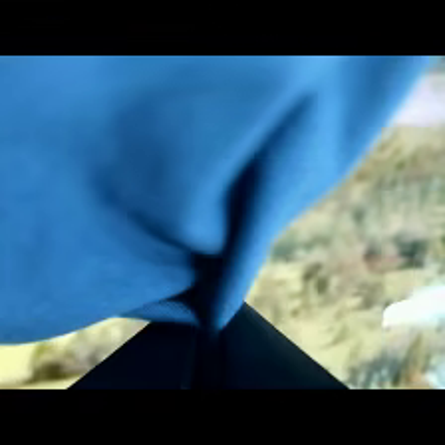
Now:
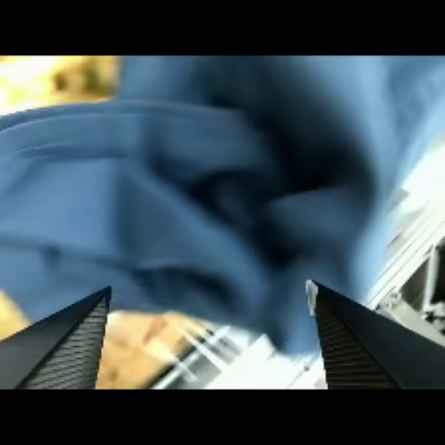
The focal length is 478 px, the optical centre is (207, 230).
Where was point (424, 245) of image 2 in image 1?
out of view
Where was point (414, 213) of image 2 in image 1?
out of view
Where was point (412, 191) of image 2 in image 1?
out of view
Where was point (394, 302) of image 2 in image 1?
out of view
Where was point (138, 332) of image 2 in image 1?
out of view
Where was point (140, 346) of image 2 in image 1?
out of view
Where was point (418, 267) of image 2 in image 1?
out of view
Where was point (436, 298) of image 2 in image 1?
out of view
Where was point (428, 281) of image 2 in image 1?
out of view
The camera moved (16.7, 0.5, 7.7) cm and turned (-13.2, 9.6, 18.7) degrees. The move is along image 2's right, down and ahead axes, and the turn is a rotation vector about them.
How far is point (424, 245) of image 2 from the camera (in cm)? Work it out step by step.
In image 1: out of view, so can't triangulate
Depth ≈ 62.2 cm
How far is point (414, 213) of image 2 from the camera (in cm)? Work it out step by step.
In image 1: out of view, so can't triangulate
Depth ≈ 58.7 cm
